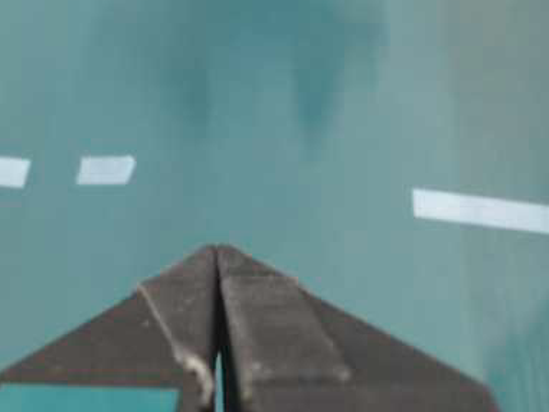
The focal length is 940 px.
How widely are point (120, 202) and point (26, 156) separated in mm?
56

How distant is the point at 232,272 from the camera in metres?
0.136

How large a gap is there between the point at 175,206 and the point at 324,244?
75mm

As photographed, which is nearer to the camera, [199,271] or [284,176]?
[199,271]

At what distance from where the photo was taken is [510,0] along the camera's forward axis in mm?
588

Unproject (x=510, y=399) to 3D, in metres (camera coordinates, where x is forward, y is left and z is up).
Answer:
(0.409, -0.102, -0.084)

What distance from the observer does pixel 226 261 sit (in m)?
0.144

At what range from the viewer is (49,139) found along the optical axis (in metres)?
0.474

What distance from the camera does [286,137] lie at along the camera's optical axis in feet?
1.617

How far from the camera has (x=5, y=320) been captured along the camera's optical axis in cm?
40.3

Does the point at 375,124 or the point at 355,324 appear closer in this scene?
the point at 355,324

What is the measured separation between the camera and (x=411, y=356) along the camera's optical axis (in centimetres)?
10.3

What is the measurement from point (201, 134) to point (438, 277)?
0.463 ft

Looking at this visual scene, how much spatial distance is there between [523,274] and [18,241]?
0.239 meters

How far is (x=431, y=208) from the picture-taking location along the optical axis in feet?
1.552

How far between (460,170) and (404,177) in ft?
0.102

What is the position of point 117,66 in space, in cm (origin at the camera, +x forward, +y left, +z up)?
(51.3, 8.6, 7.7)

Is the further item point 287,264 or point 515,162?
point 515,162

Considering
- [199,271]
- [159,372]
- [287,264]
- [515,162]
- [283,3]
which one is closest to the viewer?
[159,372]

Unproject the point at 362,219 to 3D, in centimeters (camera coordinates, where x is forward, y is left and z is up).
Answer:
(46.3, -4.3, -0.7)

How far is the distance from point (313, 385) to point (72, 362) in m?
0.026

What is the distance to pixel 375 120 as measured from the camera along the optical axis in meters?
0.508

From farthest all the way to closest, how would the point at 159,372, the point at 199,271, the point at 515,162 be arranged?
the point at 515,162
the point at 199,271
the point at 159,372
